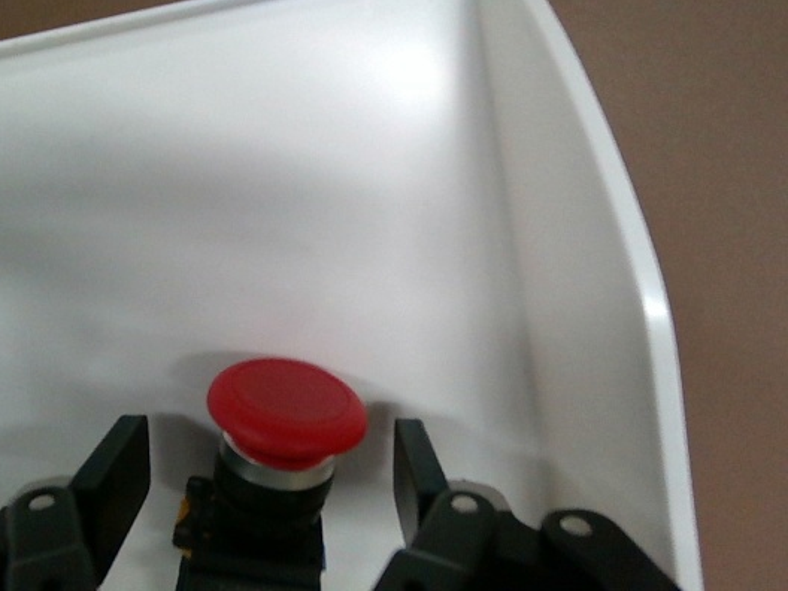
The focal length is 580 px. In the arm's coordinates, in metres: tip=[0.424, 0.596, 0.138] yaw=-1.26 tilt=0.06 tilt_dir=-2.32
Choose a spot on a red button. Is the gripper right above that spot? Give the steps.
Red button: pixel (288, 412)
Going straight down, the gripper lands at: (276, 445)
Offset right in the image ≈ 0.004 m
Offset up in the image ≈ 0.022 m
Image right, in the arm's axes = (cos(yaw), sin(yaw)) = (cos(-1.26), sin(-1.26)) = (0.306, -0.952)
Image up, in the arm's axes = (-sin(yaw), cos(yaw)) = (0.952, 0.306)
Move = offset right × image right + offset up × image up = 0.004 × (0.306, -0.952) + 0.022 × (0.952, 0.306) = (0.022, 0.003) m
Target = tip + move = (0.424, 0.596) + (0.022, 0.003) = (0.446, 0.599) m
Length of the move = √(0.022² + 0.003²) = 0.022 m
Lined up (within 0.02 m)? 0.022 ≥ 0.02, so no
